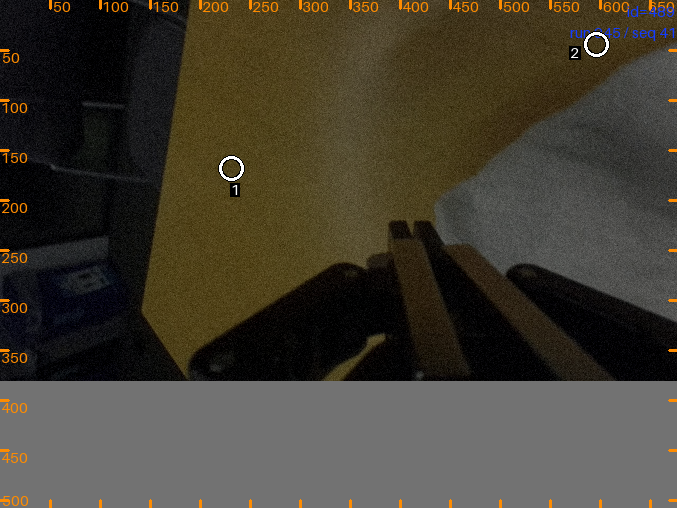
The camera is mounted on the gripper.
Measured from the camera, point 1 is 58 centimetres away.
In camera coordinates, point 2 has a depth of 28 centimetres.
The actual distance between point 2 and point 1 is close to 47 centimetres.
